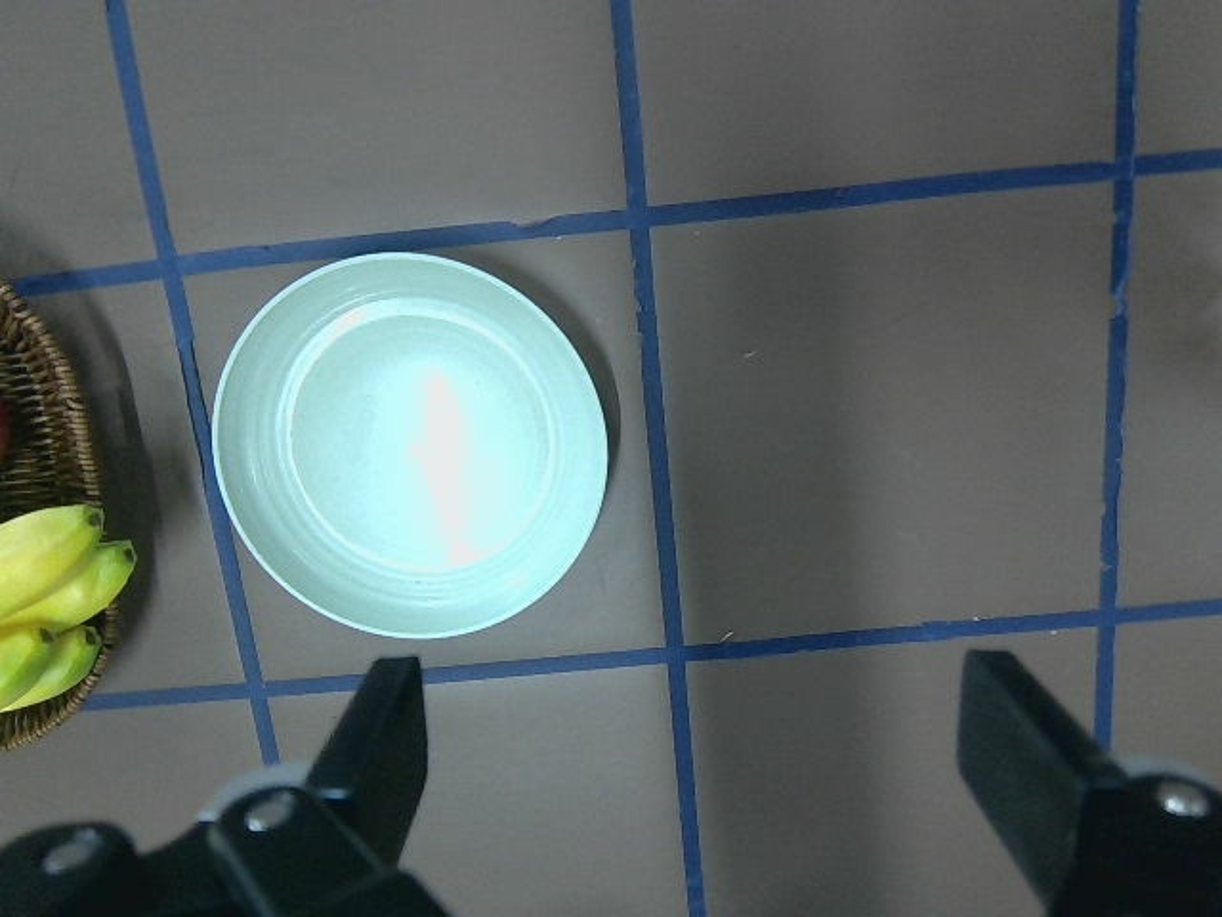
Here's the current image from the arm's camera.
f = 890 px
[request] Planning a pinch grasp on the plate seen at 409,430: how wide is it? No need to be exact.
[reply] 8 in
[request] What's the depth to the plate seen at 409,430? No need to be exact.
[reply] 18 in
